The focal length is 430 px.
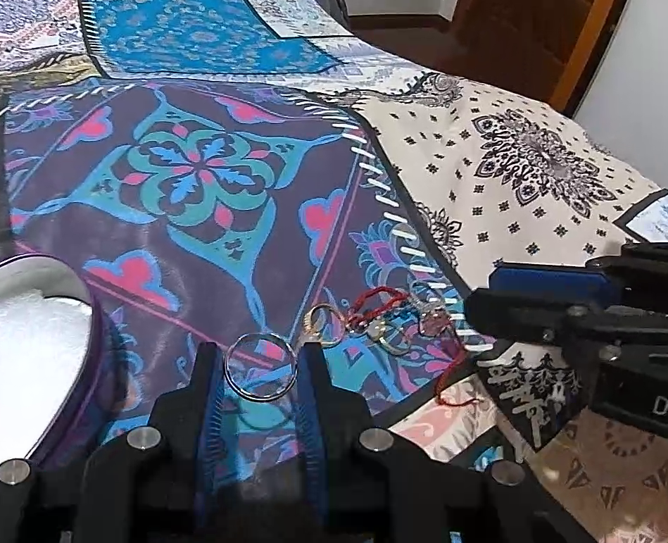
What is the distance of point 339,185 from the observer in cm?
21.6

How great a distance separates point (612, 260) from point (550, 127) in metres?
0.175

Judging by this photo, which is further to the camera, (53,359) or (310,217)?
(310,217)

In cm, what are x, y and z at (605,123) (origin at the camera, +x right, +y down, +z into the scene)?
(77.1, -38.4, 97.5)

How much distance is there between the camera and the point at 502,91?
33.2cm

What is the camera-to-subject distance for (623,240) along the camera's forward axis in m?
0.199

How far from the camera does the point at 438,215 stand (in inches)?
9.26

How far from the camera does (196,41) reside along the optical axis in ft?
1.375

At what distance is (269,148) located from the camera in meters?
0.212

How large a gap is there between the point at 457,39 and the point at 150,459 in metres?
2.309

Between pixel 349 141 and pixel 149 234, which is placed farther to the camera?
pixel 349 141

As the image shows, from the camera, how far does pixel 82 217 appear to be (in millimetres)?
161

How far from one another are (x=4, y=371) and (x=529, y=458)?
20.3 centimetres

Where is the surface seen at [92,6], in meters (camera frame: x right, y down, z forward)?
(-0.283, -0.326, 0.394)

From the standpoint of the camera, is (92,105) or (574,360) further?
(92,105)

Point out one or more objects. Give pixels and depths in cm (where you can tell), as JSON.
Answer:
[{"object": "open heart-shaped tin", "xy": [93, 358], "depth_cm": 11.5}, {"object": "quilt", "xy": [191, 161], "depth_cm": 19.3}, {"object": "silver ring", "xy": [260, 367]}]

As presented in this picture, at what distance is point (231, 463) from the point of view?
137mm

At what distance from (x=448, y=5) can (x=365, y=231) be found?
219.8 centimetres
